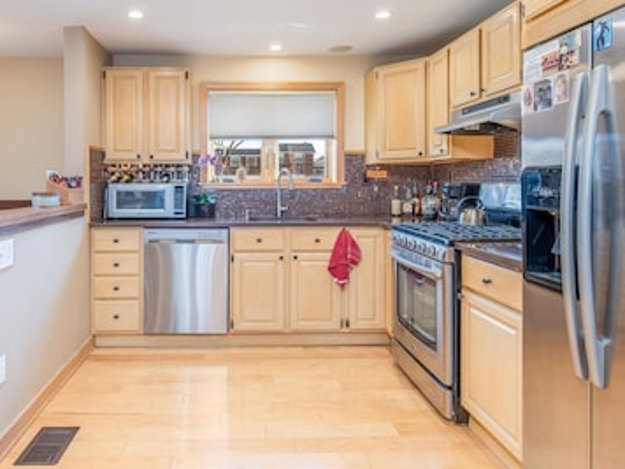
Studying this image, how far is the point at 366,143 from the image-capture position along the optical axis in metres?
4.25

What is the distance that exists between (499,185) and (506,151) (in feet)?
0.78

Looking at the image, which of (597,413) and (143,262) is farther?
(143,262)

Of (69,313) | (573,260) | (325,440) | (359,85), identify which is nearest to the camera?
(573,260)

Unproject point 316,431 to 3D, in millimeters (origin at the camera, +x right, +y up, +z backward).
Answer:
(-4, -1008, -2489)

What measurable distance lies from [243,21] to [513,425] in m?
2.86

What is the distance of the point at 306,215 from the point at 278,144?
27.9 inches

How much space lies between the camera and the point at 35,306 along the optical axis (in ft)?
7.94

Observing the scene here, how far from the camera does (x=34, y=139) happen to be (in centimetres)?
390

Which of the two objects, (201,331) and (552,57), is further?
(201,331)

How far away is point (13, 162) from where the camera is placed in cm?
389

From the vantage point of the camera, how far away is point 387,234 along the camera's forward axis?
147 inches

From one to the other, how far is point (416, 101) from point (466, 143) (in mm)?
568

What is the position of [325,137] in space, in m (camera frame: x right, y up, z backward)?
(0.09, 0.92, -4.25)

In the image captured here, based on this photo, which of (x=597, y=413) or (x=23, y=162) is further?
(x=23, y=162)

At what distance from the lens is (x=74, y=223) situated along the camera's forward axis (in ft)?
9.93

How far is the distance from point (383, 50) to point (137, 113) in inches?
88.2

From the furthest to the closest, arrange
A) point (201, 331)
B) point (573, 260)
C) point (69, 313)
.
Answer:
point (201, 331)
point (69, 313)
point (573, 260)

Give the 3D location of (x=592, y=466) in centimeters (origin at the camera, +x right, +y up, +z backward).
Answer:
(83, -70, -161)

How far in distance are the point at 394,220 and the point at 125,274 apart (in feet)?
7.41

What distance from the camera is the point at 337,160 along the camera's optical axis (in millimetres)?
4242

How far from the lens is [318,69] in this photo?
4.14m

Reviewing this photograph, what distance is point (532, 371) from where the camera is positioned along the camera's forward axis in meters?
1.86
